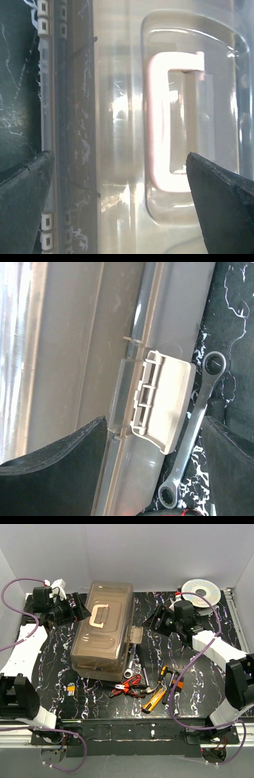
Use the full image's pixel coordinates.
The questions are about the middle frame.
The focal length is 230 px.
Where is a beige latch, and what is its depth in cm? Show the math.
Pixel: (160, 400)
Endpoints: (134, 394), (184, 409)
Size in the image = √((184 - 134)² + (409 - 394)²) = 52 px
Actual size ≈ 4.9 cm
Distance = focal length · actual size / size in the image = 230 · 4.9 / 52 = 21.7 cm
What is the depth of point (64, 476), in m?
0.080
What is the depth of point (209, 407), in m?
0.277
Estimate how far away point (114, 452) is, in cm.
24.0
